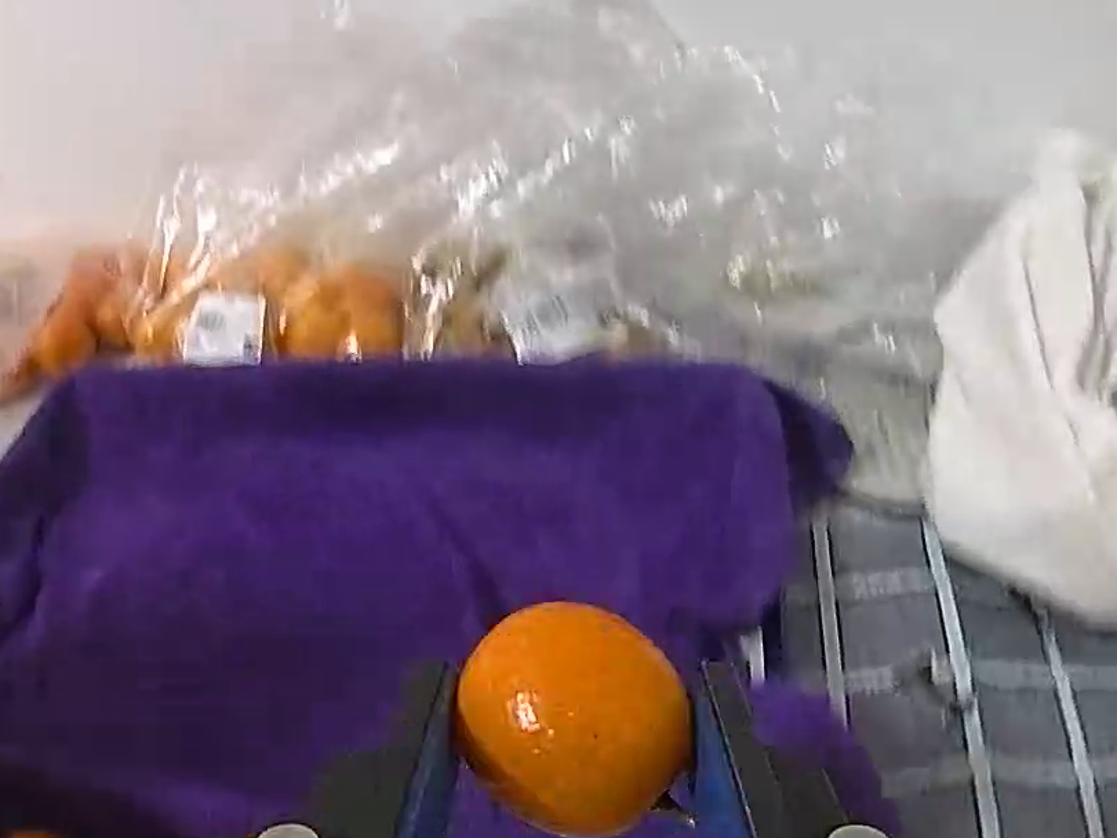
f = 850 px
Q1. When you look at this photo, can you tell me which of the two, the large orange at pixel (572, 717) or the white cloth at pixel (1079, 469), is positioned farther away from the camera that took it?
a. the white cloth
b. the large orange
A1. a.

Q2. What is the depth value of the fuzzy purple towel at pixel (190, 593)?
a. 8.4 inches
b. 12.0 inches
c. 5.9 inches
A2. b.

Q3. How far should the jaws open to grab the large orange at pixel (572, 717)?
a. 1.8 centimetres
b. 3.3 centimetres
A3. b.

